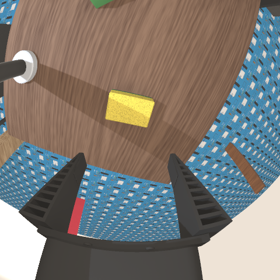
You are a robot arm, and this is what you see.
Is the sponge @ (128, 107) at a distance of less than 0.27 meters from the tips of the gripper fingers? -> Yes
